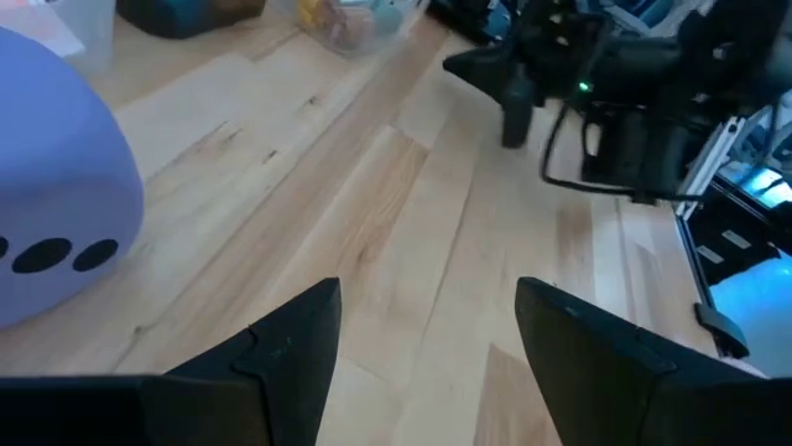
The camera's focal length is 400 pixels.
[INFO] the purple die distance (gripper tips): 4.7 in
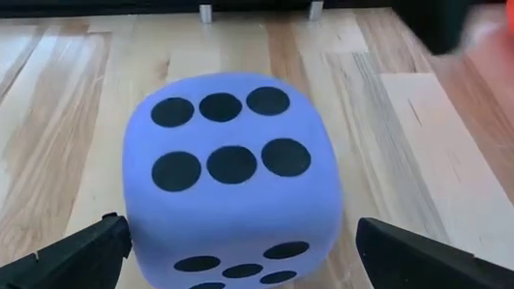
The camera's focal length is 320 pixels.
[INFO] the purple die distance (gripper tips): 0.7 in
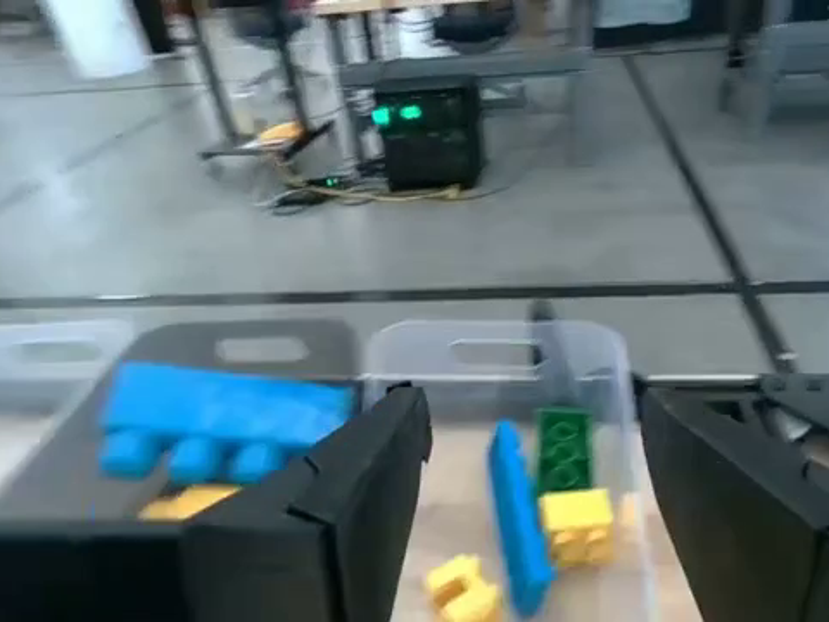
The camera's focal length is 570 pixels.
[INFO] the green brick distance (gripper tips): 8.3 in
